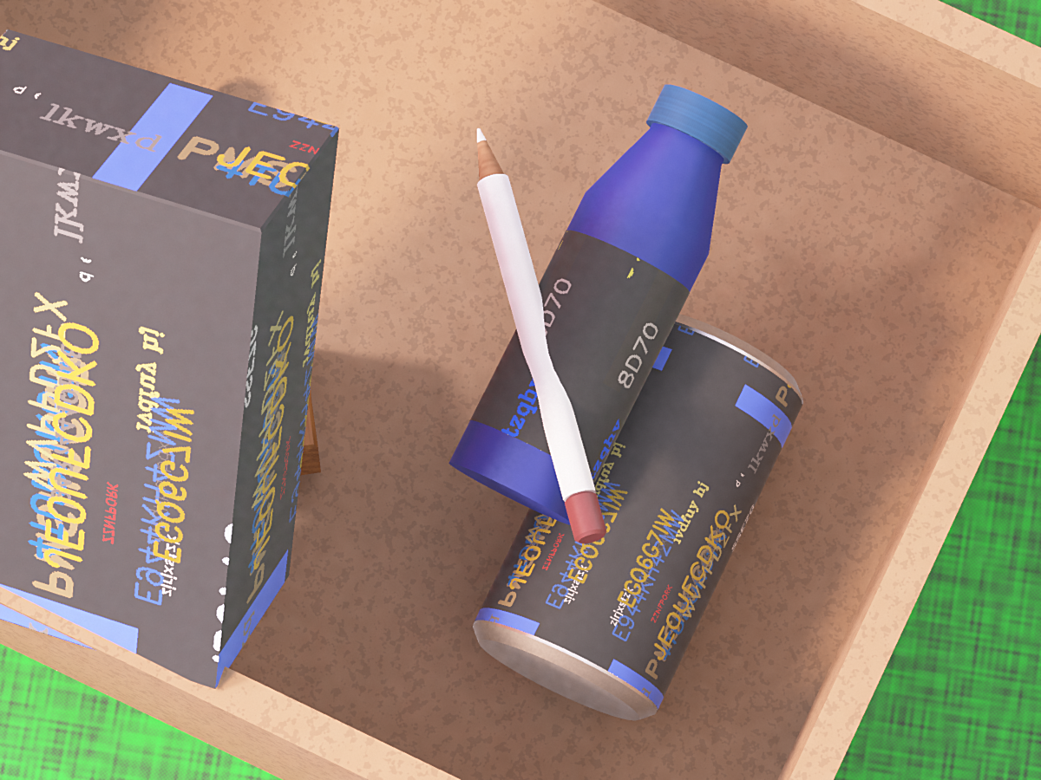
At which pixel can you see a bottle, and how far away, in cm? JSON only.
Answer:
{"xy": [607, 300], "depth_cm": 128.7}

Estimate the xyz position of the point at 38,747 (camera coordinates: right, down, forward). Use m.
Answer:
(-0.160, 0.118, 1.358)

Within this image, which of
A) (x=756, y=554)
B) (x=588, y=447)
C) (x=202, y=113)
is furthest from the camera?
(x=756, y=554)

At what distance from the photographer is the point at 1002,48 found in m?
1.292

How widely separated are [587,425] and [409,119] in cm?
16.7

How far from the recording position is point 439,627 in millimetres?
1367

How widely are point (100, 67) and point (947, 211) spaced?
1.113 feet

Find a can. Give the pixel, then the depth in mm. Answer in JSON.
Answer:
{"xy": [658, 528], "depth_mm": 1310}

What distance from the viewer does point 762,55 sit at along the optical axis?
54.56 inches

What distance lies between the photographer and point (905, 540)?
49.52 inches

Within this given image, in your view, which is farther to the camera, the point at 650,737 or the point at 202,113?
the point at 650,737

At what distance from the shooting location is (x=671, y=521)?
51.62 inches

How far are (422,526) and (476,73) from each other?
159 mm

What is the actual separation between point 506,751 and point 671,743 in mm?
55

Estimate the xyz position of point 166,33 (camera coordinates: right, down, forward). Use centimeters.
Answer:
(-12.1, -12.3, 140.8)

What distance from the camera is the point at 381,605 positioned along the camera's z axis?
1.368 m

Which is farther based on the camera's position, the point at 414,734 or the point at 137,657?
the point at 414,734

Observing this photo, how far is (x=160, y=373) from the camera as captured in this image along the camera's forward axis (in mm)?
1181

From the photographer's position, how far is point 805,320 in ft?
4.568
